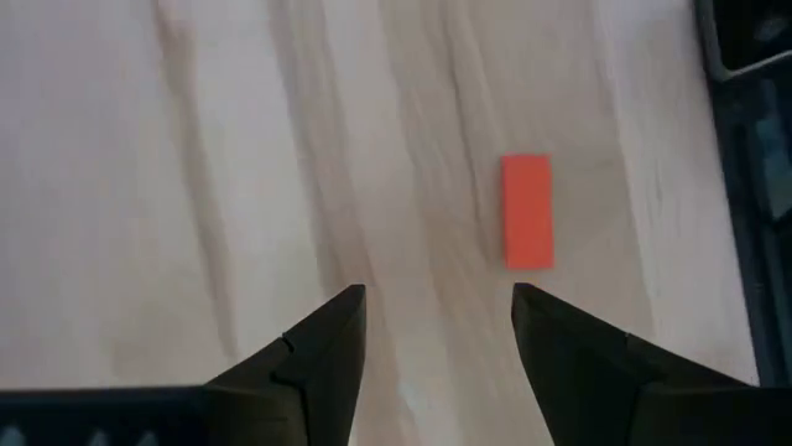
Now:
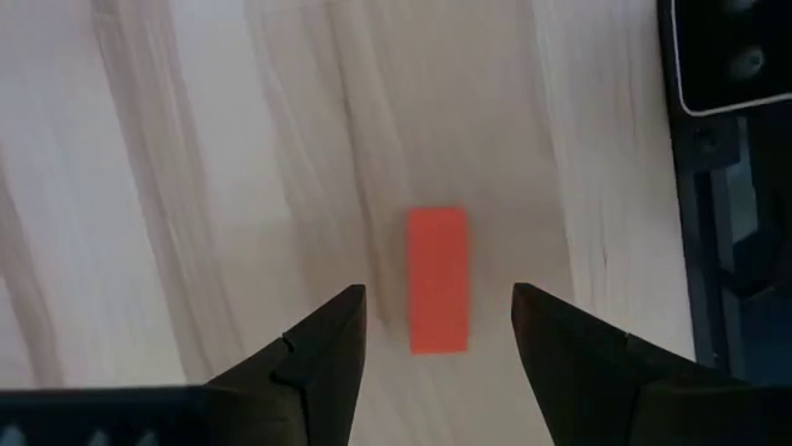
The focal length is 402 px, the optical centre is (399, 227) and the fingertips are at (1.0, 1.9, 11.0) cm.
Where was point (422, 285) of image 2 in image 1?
[515, 215]
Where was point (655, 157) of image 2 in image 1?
[696, 114]
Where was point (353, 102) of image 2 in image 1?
[458, 76]
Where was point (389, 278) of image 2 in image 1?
[487, 210]
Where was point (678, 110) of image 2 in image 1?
[713, 75]
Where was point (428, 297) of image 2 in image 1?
[521, 224]
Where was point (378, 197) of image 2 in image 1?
[479, 147]
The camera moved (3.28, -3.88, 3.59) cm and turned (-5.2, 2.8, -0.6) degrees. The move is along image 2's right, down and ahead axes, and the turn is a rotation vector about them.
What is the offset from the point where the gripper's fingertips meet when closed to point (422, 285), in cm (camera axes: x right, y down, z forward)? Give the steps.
Match in image 1: (515, 215)
Lens distortion: small
Corrected for the turn = (515, 215) rotated by (5.2, -2.8, 0.6) degrees = (495, 180)
Parallax in y = 180 - 285 = -105 px
Pixels from centre = 180 - 227 = -47 px
Depth = (focal length × move down - pixels from centre × move ahead) / parallax = (402 × (-3.88) - (-47) × 3.59) / (-105) = (-1559.76 - (-168.73)) / (-105) = -1391.03 / (-105) = 13.2 cm
Right of the camera = (x - centre x) × depth / focal length = (422 - 399) × 13.2 / 402 = 0.8 cm
Down from the camera = (y - centre y) × depth / focal length = (285 - 227) × 13.2 / 402 = 1.9 cm
From the fingertips = (right, down, depth) - fingertips = (0.8, 1.9, 13.2) - (1.0, 1.9, 11.0) = (-0.2, 0.0, 2.2) cm
Between the fingers? no
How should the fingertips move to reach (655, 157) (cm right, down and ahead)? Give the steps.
Match in image 1: (696, 114)
Lens distortion: small
Corrected for the turn = (696, 114) rotated by (5.2, -2.8, 0.6) degrees = (676, 81)
Parallax in y = 81 - 157 = -76 px
Pixels from centre = 81 - 227 = -146 px
Depth = (focal length × move down - pixels from centre × move ahead) / parallax = (402 × (-3.88) - (-146) × 3.59) / (-76) = (-1559.76 - (-524.14)) / (-76) = -1035.62 / (-76) = 13.6 cm
Right of the camera = (x - centre x) × depth / focal length = (655 - 399) × 13.6 / 402 = 8.7 cm
Down from the camera = (y - centre y) × depth / focal length = (157 - 227) × 13.6 / 402 = -2.4 cm
From the fingertips = (right, down, depth) - fingertips = (8.7, -2.4, 13.6) - (1.0, 1.9, 11.0) = (7.7, -4.3, 2.6) cm
Between the fingers? no
